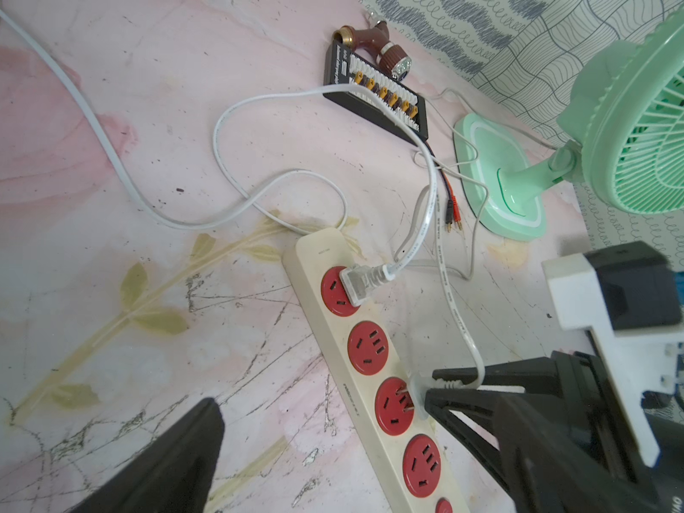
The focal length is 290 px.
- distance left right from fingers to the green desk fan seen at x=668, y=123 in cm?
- About 28.1 cm to the right.
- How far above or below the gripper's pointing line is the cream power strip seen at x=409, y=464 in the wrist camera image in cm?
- Should be 13.6 cm down.
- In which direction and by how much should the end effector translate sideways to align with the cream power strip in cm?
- About 3.6 cm to the right, I think.
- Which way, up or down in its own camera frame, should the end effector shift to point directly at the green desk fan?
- I'd say up.
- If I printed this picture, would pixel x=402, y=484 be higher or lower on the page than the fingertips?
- Pixel x=402, y=484 is lower in the picture.
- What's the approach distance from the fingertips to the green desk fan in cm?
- The green desk fan is 21.8 cm ahead.
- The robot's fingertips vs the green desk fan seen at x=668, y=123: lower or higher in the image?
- In the image, the robot's fingertips appear lower than the green desk fan seen at x=668, y=123.
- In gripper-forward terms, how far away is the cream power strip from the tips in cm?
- The cream power strip is 5.8 cm ahead.
